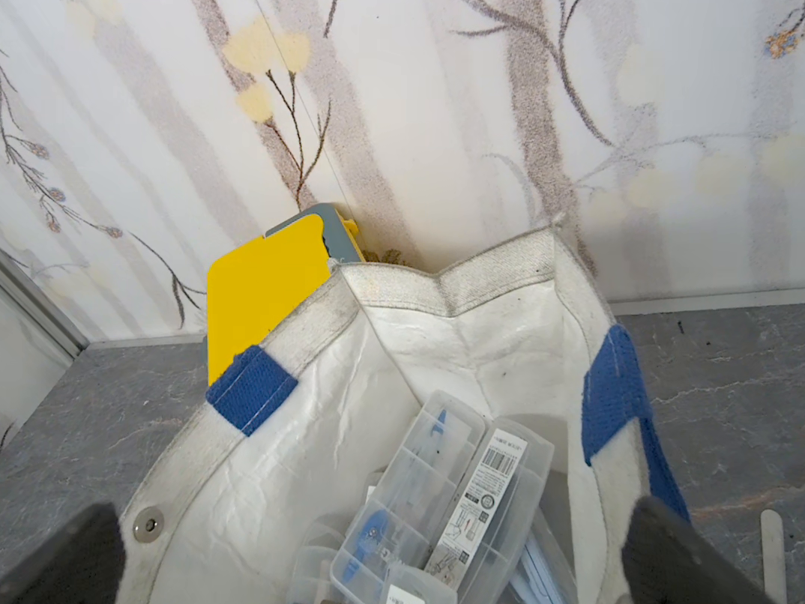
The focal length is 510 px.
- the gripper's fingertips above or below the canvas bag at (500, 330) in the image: below
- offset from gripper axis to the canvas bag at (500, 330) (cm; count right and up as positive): (7.4, -7.6)
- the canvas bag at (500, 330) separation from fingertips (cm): 20.0
